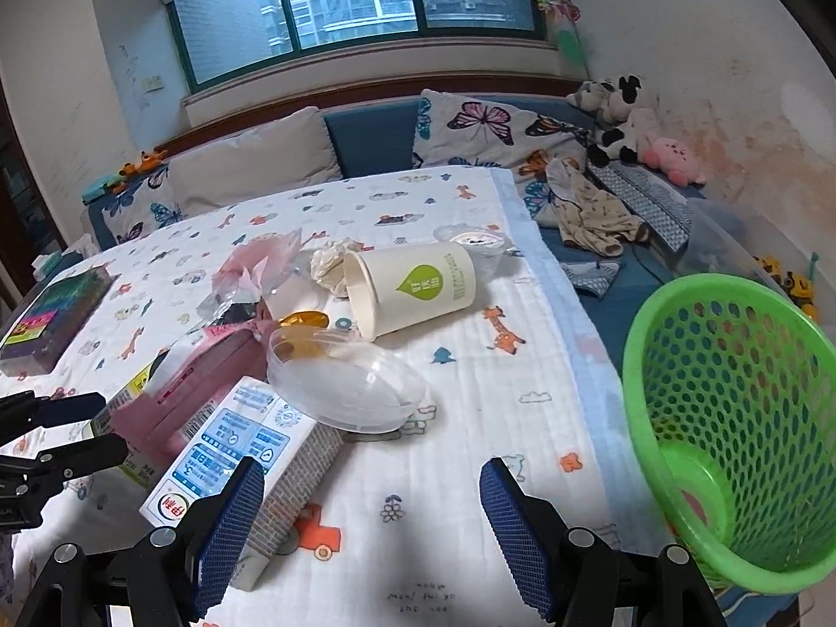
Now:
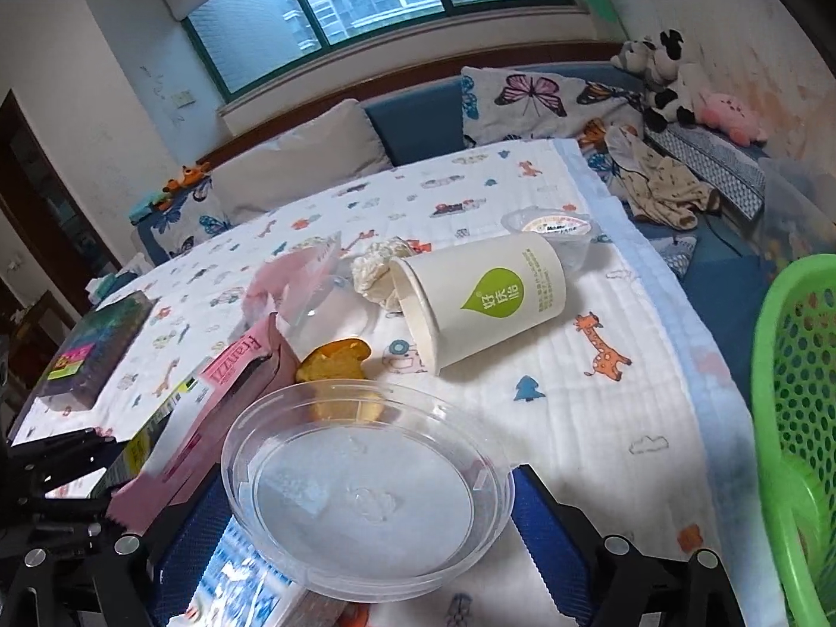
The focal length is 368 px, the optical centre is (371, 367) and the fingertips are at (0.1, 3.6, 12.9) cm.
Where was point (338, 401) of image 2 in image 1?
[313, 342]
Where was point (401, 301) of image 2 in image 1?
[348, 288]
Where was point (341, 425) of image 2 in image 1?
[308, 361]
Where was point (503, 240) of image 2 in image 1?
[432, 246]
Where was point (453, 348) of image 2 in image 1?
[388, 320]
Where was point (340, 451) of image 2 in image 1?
[308, 377]
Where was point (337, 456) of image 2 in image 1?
[306, 381]
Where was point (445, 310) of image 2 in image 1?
[384, 289]
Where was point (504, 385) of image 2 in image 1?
[424, 352]
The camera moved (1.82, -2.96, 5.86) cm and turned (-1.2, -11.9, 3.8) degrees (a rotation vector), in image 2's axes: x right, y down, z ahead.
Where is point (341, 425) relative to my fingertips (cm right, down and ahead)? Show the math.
Match in image 1: (308, 361)
Lens distortion: small
With the camera's turn undone = (308, 361) rotated by (1.2, 11.9, -3.8) degrees = (384, 355)
Parallax in y = 355 - 425 = -70 px
Pixels from centre = 355 - 367 = -12 px
Depth = (focal length * move down - pixels from centre * move ahead) / parallax = (368 * (-2.96) - (-12) * 5.86) / (-70) = (-1089.28 - (-70.32)) / (-70) = -1018.96 / (-70) = 14.6 cm
Right of the camera = (x - centre x) * depth / focal length = (341 - 371) * 14.6 / 368 = -1.2 cm
Down from the camera = (y - centre y) * depth / focal length = (425 - 367) * 14.6 / 368 = 2.3 cm
Offset = (right, down, depth) - fingertips = (-1.2, 2.3, 14.6) - (0.1, 3.6, 12.9) = (-1.3, -1.3, 1.7) cm
Between the fingers? no
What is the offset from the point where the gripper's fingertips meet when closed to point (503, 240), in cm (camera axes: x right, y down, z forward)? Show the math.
Match in image 1: (432, 246)
Lens distortion: too large to triangulate
Estimated depth ~ 17.7 cm
Right of the camera ~ 7.0 cm
Down from the camera ~ -6.7 cm
Offset = (right, down, depth) - fingertips = (7.0, -6.7, 17.7) - (0.1, 3.6, 12.9) = (6.9, -10.3, 4.8) cm
Between the fingers? no
